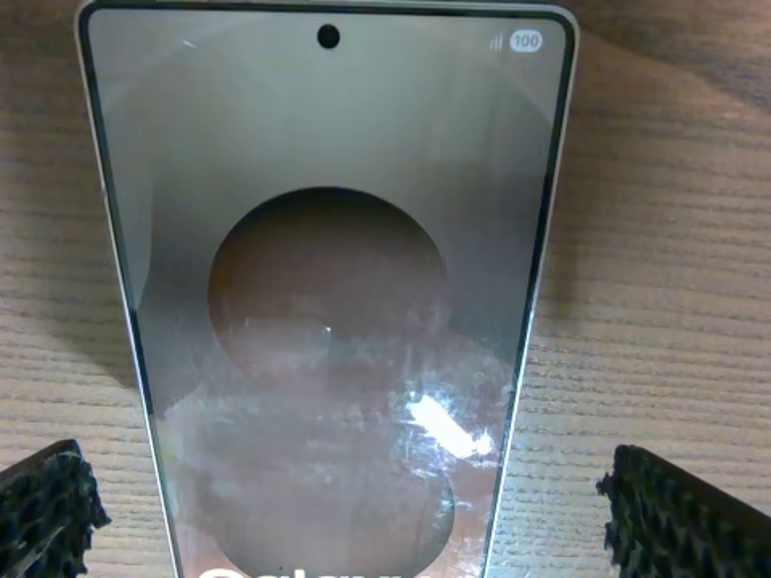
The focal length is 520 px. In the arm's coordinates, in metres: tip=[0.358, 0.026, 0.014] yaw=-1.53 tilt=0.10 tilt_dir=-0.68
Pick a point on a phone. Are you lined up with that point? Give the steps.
Phone: pixel (328, 305)
Spot straight below the gripper: (356, 420)
Offset right in the image ≈ -0.006 m
Offset up in the image ≈ 0.027 m
Image right, in the arm's axes = (cos(yaw), sin(yaw)) = (cos(-1.53), sin(-1.53)) = (0.041, -0.999)
Image up, in the arm's axes = (-sin(yaw), cos(yaw)) = (0.999, 0.041)
Move = offset right * image right + offset up * image up = -0.006 * (0.041, -0.999) + 0.027 * (0.999, 0.041) = (0.027, 0.007) m
New position = tip + move = (0.358, 0.026) + (0.027, 0.007) = (0.385, 0.033) m
Distance to move = sqrt(0.027^2 + 0.007^2) = 0.028 m
Lined up (within 0.02 m)? 0.028 >= 0.02, so no
